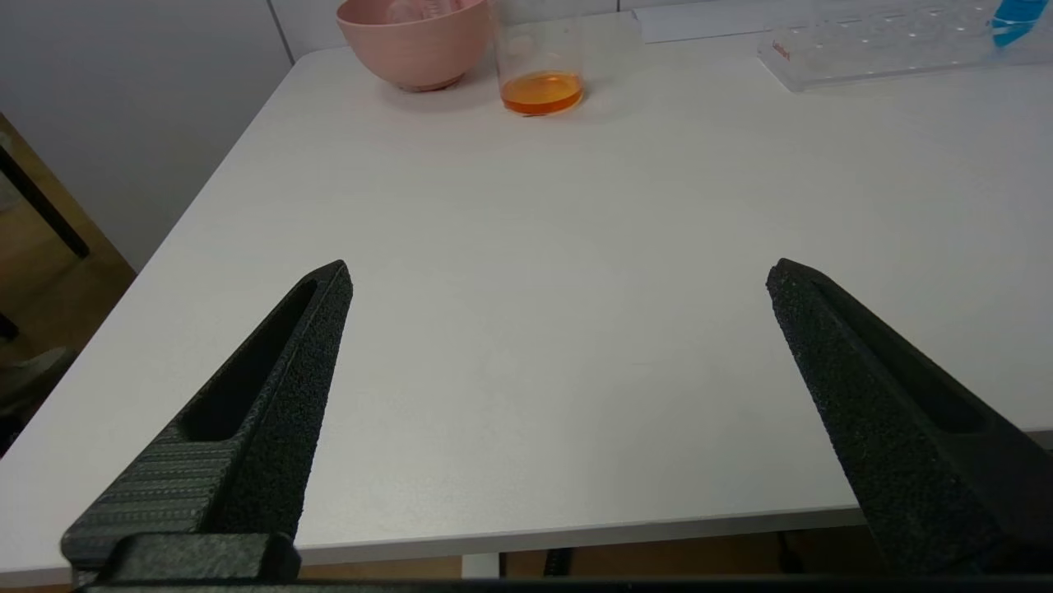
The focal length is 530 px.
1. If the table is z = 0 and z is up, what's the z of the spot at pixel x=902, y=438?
about 14.3 centimetres
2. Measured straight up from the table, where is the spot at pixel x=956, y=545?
about 14.2 centimetres
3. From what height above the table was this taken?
about 21.9 centimetres
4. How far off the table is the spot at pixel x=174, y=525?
about 16.1 centimetres
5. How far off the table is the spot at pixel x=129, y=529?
about 16.2 centimetres
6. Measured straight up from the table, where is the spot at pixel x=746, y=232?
about 0.0 centimetres
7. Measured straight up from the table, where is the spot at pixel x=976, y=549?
about 14.5 centimetres
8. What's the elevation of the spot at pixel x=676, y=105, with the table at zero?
about 0.0 centimetres
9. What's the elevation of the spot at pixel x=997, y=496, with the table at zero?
about 15.0 centimetres
